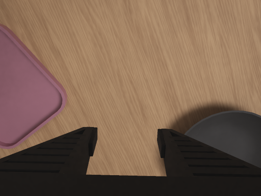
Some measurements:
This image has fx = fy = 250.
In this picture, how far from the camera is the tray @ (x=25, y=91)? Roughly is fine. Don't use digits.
fifteen inches
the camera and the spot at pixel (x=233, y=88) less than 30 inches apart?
yep
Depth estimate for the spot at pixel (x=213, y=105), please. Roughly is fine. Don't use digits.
sixteen inches
